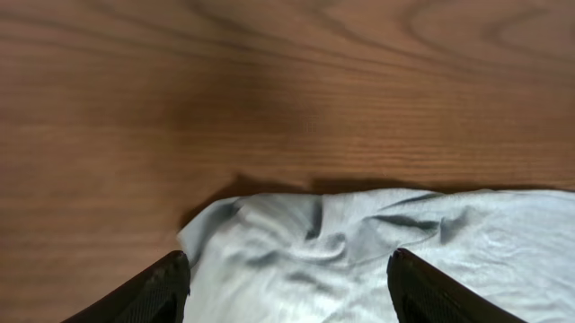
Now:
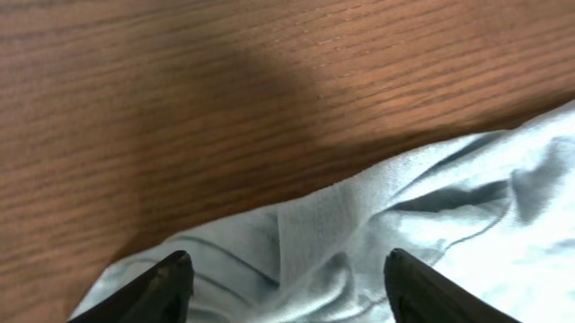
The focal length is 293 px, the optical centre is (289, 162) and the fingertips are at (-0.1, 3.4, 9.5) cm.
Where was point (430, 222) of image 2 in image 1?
[395, 230]
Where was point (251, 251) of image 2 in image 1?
[302, 216]
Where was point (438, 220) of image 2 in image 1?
[400, 230]
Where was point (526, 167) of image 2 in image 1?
[450, 217]
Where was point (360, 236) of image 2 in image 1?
[356, 227]
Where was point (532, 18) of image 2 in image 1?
[471, 138]
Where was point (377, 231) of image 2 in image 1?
[365, 227]
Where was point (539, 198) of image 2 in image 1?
[451, 234]
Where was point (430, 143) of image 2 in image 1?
[405, 187]
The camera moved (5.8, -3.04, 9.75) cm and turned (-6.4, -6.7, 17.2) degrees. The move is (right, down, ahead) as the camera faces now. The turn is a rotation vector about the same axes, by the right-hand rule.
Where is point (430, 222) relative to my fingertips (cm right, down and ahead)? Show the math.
Same point in image 1: (395, 230)
Lens distortion: small
Corrected for the turn = (395, 230) rotated by (6.4, 6.7, -17.2) degrees = (445, 159)
Disparity in y = 159 − 222 = -63 px
Pixels from centre = 159 − 162 = -3 px
Depth = (focal length × move down − pixels from centre × move ahead) ÷ disparity = (293 × (-3.04) − (-3) × 9.75) ÷ (-63) = (-890.72 − (-29.25)) ÷ (-63) = -861.47 ÷ (-63) = 13.7 cm
Right of the camera = (x − centre x) × depth ÷ focal length = (430 − 289) × 13.7 ÷ 293 = 6.6 cm
Down from the camera = (y − centre y) × depth ÷ focal length = (222 − 162) × 13.7 ÷ 293 = 2.8 cm
Offset = (right, down, depth) − fingertips = (6.6, 2.8, 13.7) − (-0.1, 3.4, 9.5) = (6.7, -0.6, 4.2) cm
Is that point where the fingertips would close? no
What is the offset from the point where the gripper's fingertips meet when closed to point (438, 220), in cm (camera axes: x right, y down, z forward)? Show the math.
Same point in image 1: (400, 230)
Lens distortion: small
Corrected for the turn = (400, 230) rotated by (6.4, 6.7, -17.2) degrees = (450, 157)
Disparity in y = 157 − 220 = -63 px
Pixels from centre = 157 − 162 = -5 px
Depth = (focal length × move down − pixels from centre × move ahead) ÷ disparity = (293 × (-3.04) − (-5) × 9.75) ÷ (-63) = (-890.72 − (-48.75)) ÷ (-63) = -841.97 ÷ (-63) = 13.4 cm
Right of the camera = (x − centre x) × depth ÷ focal length = (438 − 289) × 13.4 ÷ 293 = 6.8 cm
Down from the camera = (y − centre y) × depth ÷ focal length = (220 − 162) × 13.4 ÷ 293 = 2.7 cm
Offset = (right, down, depth) − fingertips = (6.8, 2.7, 13.4) − (-0.1, 3.4, 9.5) = (6.9, -0.7, 3.9) cm
Is that point where the fingertips would close? no
